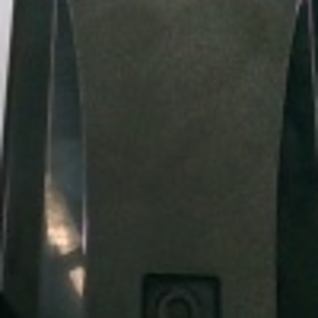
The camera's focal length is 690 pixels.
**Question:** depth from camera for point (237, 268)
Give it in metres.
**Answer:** I'd say 0.080 m.

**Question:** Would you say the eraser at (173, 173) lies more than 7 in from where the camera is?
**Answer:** No

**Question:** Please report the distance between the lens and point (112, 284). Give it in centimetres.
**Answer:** Roughly 7.8 cm from the viewpoint.

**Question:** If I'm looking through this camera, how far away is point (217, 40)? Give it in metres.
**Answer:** Close to 0.090 m.

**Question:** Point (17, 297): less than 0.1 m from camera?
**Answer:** Yes

